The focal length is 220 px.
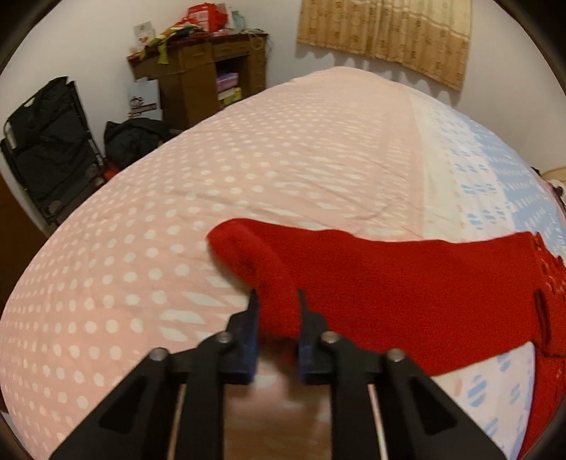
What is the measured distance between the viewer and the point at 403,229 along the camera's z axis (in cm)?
17.3

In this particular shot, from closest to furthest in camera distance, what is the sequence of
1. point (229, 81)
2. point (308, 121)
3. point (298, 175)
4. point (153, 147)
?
1. point (298, 175)
2. point (308, 121)
3. point (153, 147)
4. point (229, 81)

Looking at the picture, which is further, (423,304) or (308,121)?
(308,121)

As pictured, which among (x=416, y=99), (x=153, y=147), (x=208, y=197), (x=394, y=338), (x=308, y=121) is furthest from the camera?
(x=153, y=147)

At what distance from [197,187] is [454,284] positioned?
0.245m

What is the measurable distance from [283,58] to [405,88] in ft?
5.114

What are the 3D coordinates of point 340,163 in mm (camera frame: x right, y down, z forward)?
(71, -87, 222)

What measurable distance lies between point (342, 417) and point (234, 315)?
63mm

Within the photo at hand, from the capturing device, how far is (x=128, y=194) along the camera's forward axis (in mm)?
187

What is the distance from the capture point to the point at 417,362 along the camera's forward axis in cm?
9.7

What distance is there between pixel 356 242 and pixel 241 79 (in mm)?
2087

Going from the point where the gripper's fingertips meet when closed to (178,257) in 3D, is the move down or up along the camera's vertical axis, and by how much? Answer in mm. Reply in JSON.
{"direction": "up", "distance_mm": 24}

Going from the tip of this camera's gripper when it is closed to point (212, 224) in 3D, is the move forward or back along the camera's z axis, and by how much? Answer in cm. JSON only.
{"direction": "forward", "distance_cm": 2.9}

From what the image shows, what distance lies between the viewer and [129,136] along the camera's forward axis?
106.1cm

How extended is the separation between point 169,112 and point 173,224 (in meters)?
1.572

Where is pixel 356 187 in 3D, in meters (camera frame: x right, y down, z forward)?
(0.079, -0.054, 0.199)

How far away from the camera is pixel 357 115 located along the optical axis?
0.330 meters

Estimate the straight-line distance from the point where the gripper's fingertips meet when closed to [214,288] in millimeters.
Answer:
39

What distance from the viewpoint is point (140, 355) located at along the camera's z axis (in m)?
0.095

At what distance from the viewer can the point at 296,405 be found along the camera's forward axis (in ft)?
0.290

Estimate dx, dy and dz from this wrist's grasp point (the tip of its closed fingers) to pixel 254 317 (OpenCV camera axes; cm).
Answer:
(-0.9, -0.1, -4.1)

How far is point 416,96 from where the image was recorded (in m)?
0.567

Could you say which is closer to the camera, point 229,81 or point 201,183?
point 201,183

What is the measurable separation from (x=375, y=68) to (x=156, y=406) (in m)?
2.256

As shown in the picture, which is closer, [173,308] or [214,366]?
[214,366]

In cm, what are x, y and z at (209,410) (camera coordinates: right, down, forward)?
(-1.8, 4.7, 4.4)

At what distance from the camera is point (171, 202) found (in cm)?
17.5
